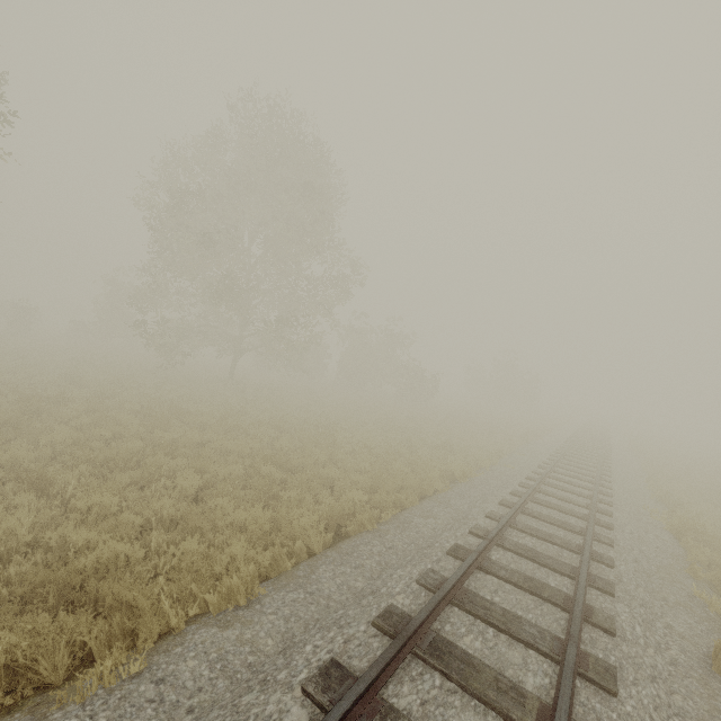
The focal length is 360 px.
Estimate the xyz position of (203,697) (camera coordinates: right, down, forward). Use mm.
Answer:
(-1454, 3122, 3336)

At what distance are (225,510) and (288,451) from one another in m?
4.64

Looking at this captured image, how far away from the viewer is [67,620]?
4.14m

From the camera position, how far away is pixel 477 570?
6062 mm

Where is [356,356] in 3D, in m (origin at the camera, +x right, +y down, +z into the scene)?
(-0.36, -0.36, 32.91)

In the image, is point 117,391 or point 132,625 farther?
point 117,391

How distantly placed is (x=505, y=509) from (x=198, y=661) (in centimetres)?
766

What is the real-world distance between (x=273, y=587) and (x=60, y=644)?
7.66 feet

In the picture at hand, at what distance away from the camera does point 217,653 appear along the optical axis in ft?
12.5

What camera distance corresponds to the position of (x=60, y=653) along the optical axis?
367 centimetres

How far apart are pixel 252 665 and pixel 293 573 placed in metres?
1.73

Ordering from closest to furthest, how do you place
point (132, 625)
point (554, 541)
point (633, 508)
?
1. point (132, 625)
2. point (554, 541)
3. point (633, 508)

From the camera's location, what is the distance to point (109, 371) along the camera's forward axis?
20.5 meters

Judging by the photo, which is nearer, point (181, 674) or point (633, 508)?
point (181, 674)

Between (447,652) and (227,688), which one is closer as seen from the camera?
(227,688)

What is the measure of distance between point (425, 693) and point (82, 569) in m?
4.70

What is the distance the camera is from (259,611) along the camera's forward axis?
452 cm

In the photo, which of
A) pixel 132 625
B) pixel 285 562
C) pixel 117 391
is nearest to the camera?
pixel 132 625

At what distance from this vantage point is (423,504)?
9000mm

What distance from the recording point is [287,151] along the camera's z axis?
20.7m

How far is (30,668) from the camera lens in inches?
144

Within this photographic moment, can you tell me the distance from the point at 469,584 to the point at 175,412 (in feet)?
37.3
